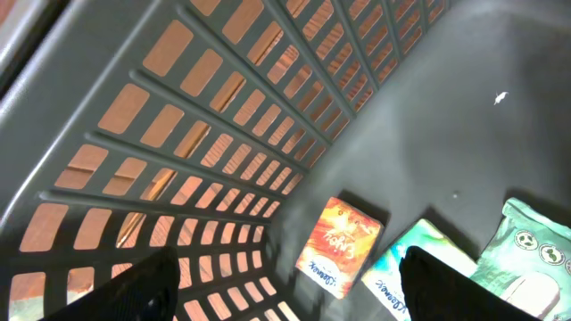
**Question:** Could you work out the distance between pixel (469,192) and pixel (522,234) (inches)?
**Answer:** 2.0

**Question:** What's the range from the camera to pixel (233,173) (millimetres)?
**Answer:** 222

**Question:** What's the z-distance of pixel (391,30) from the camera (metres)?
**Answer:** 0.242

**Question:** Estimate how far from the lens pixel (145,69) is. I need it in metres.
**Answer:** 0.133

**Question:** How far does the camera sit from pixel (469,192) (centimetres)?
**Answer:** 24.7

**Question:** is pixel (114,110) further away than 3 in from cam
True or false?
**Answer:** True.

